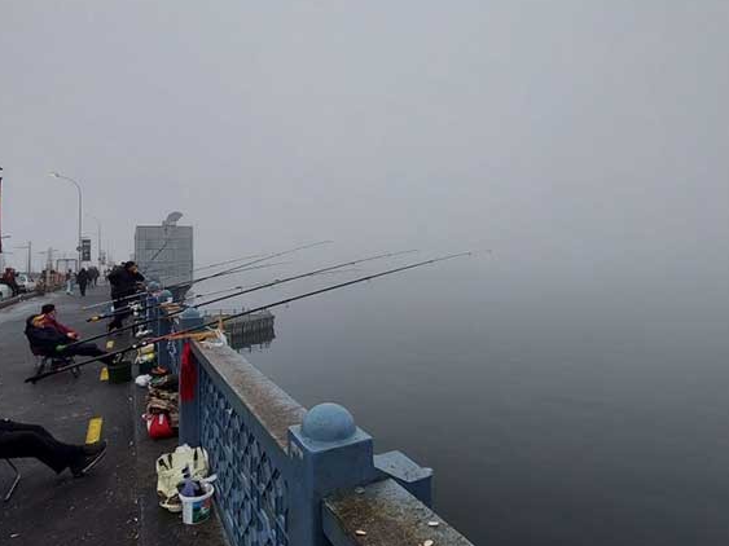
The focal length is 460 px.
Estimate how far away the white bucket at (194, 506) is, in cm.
345.9
